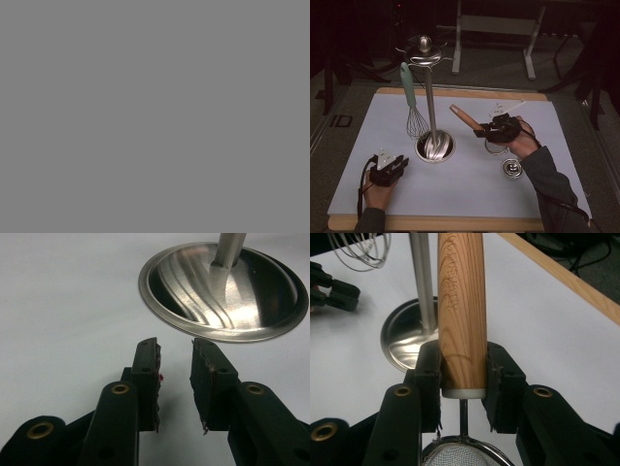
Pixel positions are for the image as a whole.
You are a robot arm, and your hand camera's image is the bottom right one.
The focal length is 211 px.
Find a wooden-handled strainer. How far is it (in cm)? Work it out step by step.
Location: (462, 316)
Edges: (438, 316), (485, 316)
Apparent size = 485 - 438 = 47 px
True size ≈ 2.2 cm
Distance = focal length · true size / apparent size = 211 · 2.2 / 47 = 9.9 cm
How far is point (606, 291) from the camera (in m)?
1.242
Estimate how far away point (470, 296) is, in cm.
9.5
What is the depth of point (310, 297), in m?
0.277
